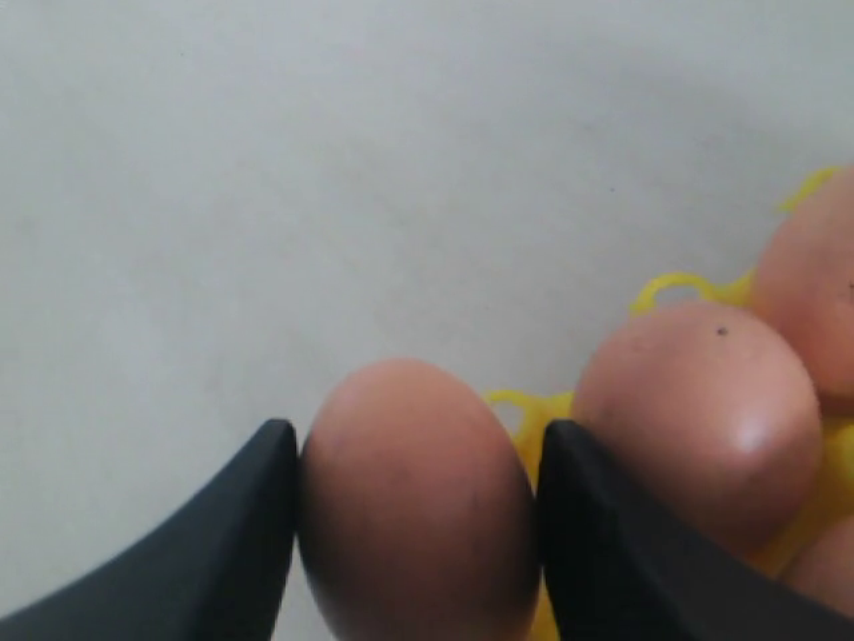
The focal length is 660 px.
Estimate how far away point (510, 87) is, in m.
0.295
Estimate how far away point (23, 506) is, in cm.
21.3
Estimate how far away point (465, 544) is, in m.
0.096
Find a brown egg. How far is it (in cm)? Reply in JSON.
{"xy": [419, 541], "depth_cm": 9.5}
